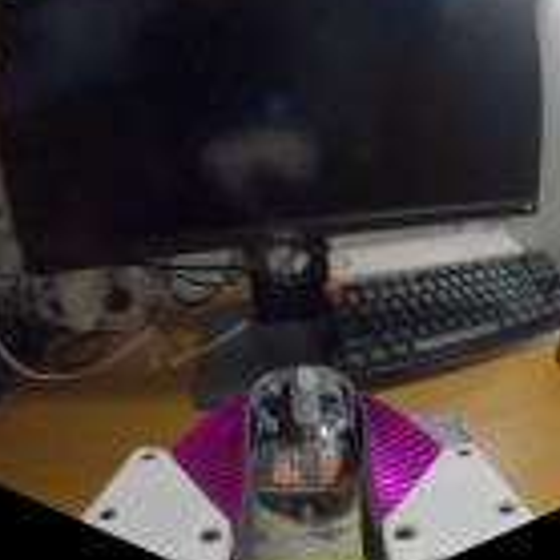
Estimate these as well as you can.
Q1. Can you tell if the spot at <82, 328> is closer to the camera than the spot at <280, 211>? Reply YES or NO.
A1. NO.

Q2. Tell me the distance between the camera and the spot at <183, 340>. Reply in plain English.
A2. Somewhere near 19.1 inches.

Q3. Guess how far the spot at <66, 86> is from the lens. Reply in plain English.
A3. About 8.6 inches from the camera.

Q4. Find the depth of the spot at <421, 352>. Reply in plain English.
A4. The camera is 14.0 inches from the spot at <421, 352>.

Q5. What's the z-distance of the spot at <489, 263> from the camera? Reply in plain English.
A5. The spot at <489, 263> sits about 17.2 inches away.

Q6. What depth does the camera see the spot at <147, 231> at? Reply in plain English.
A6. Depth: 11.5 inches.

